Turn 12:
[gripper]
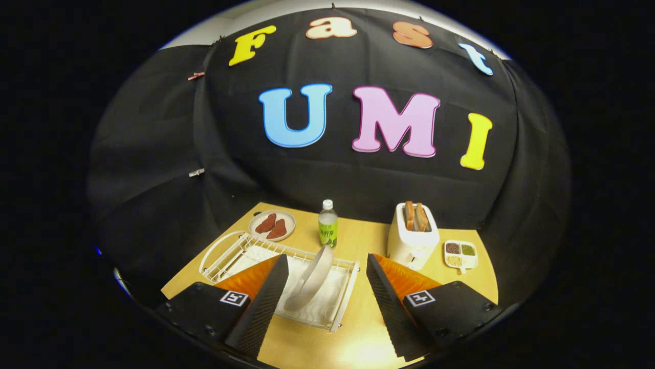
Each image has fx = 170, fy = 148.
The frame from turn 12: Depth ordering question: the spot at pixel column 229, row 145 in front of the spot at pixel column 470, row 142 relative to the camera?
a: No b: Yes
a
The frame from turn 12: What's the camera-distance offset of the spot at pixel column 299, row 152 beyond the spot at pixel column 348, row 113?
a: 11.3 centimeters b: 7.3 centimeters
a
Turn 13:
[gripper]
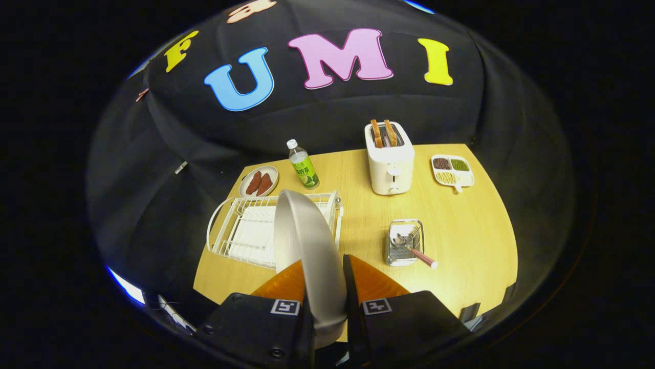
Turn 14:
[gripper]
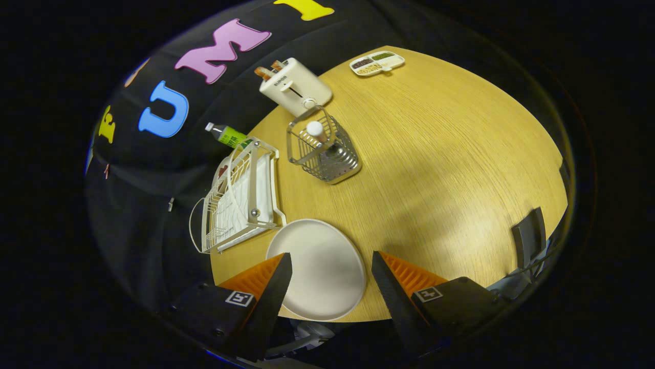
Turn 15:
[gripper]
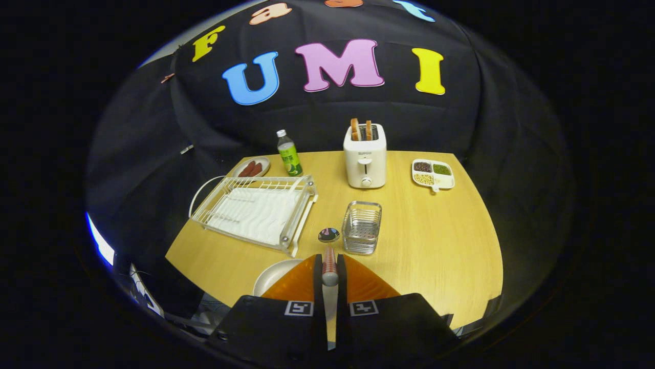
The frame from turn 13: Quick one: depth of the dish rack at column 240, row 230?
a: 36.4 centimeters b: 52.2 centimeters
b
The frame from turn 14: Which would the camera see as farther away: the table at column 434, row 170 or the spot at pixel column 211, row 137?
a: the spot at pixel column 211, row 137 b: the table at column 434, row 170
a
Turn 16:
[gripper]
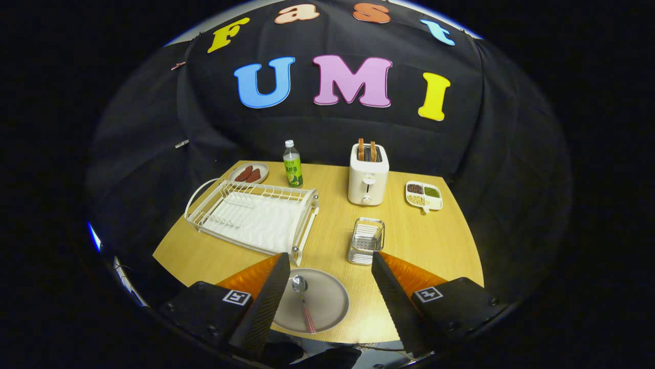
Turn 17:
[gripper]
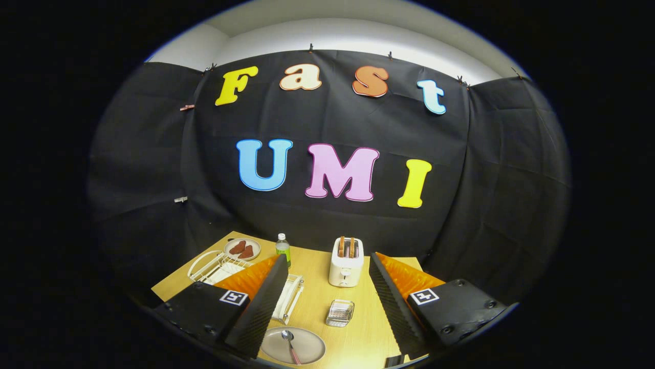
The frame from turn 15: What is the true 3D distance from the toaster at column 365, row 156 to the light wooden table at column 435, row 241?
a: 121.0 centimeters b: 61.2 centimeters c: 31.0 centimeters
c
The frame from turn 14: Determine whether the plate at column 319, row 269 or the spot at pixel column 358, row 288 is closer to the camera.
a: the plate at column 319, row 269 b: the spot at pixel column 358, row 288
b
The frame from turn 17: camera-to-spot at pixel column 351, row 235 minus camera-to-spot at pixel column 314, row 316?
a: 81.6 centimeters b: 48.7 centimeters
b
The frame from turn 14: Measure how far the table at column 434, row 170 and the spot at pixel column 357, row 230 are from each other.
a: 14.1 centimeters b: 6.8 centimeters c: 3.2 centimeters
a
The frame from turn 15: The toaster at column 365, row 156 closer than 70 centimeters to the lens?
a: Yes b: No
a
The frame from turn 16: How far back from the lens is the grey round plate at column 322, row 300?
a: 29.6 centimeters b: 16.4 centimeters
a
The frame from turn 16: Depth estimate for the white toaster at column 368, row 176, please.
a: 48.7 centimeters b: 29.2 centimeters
a
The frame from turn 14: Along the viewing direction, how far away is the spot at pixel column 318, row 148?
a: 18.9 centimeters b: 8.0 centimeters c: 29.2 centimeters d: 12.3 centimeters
a
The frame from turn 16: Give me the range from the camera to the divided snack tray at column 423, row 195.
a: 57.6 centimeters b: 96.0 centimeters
a
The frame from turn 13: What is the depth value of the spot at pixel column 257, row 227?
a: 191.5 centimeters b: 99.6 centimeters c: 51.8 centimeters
c
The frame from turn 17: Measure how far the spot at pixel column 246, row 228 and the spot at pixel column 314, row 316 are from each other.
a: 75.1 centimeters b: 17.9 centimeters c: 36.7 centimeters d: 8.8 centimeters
a
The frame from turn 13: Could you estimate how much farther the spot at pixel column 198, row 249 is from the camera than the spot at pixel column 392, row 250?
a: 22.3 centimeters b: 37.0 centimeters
b
